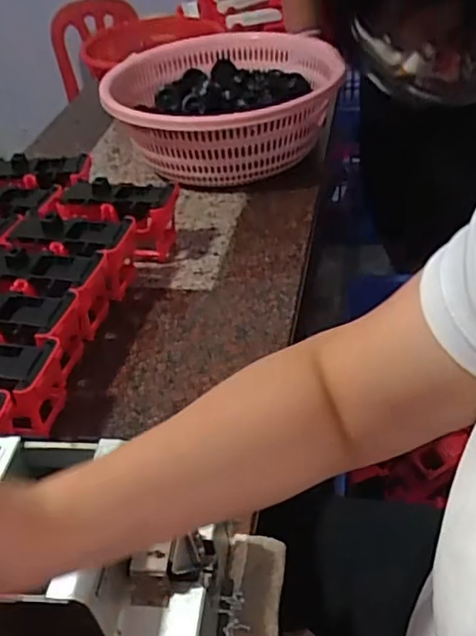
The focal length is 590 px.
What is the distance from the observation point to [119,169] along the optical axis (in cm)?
113.8

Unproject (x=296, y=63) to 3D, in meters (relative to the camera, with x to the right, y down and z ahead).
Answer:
(0.102, -0.435, 1.139)

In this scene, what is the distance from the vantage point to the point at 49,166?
0.932m

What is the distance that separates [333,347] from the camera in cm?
35.8

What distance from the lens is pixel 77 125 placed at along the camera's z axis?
4.394 ft

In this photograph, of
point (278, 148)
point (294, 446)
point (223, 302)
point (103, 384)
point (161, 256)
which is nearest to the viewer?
point (294, 446)

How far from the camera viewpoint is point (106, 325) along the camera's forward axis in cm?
79.8

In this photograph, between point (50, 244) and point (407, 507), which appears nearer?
point (407, 507)

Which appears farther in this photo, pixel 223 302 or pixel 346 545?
pixel 223 302

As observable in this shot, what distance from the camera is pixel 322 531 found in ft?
1.909

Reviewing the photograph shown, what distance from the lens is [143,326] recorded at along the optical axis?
2.508 ft

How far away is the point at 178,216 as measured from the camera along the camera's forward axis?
98.2 centimetres

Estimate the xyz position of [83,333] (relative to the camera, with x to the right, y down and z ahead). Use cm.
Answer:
(-18.8, 2.3, 72.7)

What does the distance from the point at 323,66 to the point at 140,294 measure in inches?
22.11

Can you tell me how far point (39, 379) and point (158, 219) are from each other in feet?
1.090

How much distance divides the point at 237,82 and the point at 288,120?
28.5cm

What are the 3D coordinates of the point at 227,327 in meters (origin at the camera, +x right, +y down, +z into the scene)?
(-0.013, 0.016, 0.739)

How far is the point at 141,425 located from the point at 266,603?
247 mm

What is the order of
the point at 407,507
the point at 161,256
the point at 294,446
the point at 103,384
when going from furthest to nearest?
the point at 161,256 → the point at 103,384 → the point at 407,507 → the point at 294,446

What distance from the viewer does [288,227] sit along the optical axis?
923mm

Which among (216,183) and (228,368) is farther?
(216,183)

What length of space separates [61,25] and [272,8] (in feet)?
3.468

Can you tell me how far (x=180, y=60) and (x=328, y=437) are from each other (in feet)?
3.160
